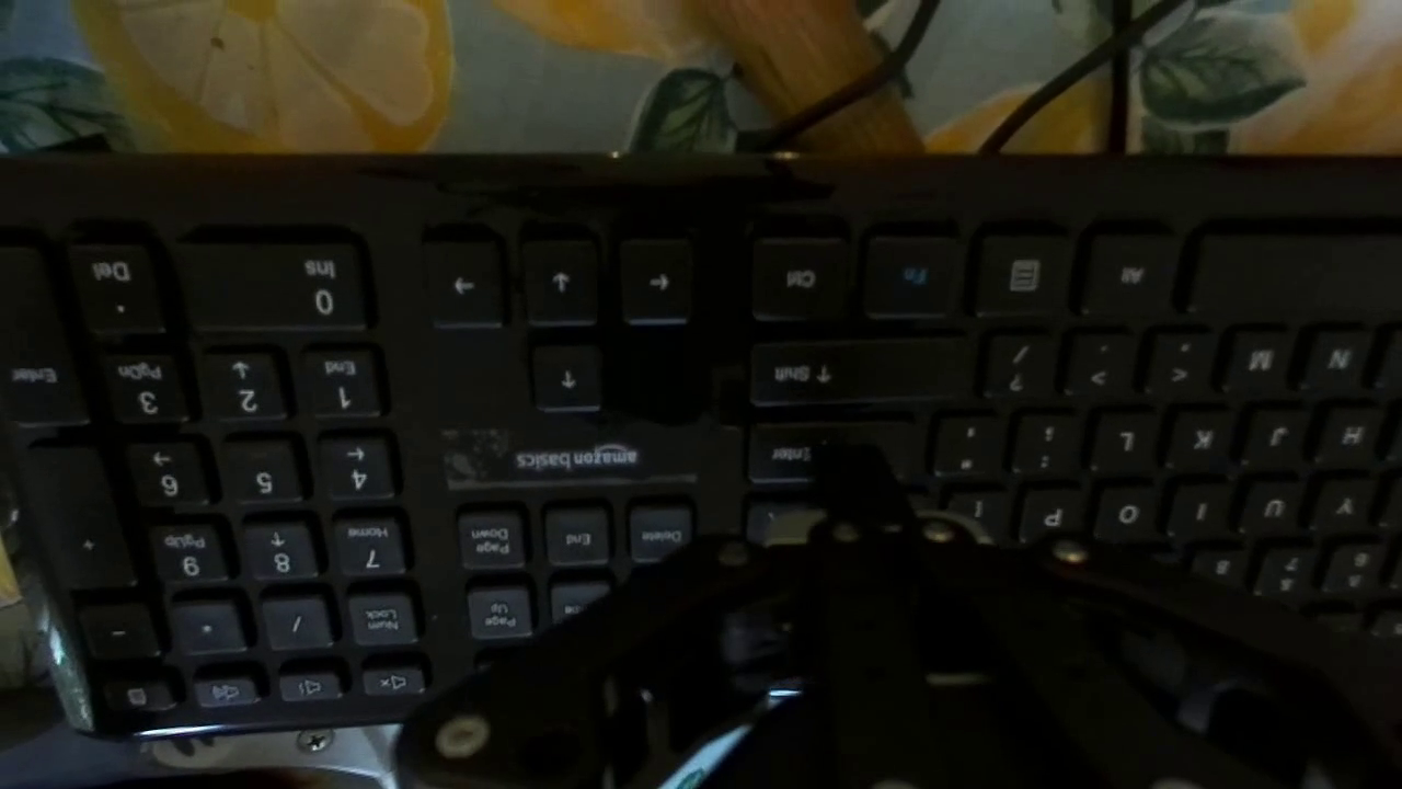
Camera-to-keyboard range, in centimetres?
16.9 cm
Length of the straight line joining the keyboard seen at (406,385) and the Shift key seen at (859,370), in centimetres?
9.7 cm
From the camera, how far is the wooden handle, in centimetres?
17.1 cm
